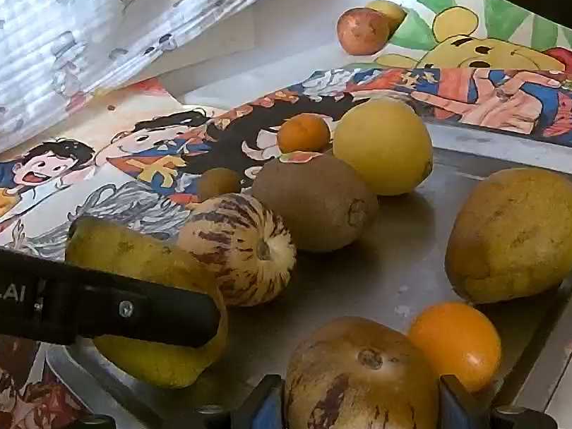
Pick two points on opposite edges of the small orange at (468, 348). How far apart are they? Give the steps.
Physical size ≈ 3.4 cm
Opposite edges: (412, 320), (500, 364)
Size in the image = √((500 - 412)² + (364 - 320)²) = 98 px
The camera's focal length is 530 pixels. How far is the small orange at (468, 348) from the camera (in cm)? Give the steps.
Depth = focal length · physical size / size in the image = 530 · 3.4 / 98 = 18.4 cm
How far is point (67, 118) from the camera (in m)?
0.440
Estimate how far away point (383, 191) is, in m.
0.308
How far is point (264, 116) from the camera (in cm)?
45.2
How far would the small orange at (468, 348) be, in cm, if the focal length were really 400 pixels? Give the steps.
Depth = focal length · physical size / size in the image = 400 · 3.4 / 98 = 13.9 cm
